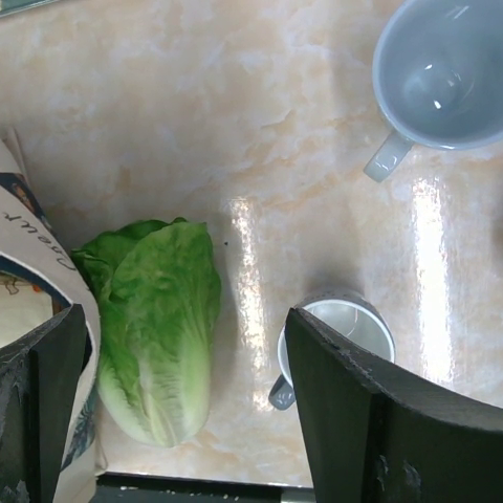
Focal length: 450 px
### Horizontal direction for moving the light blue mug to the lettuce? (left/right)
left

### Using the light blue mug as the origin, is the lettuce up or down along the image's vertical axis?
down

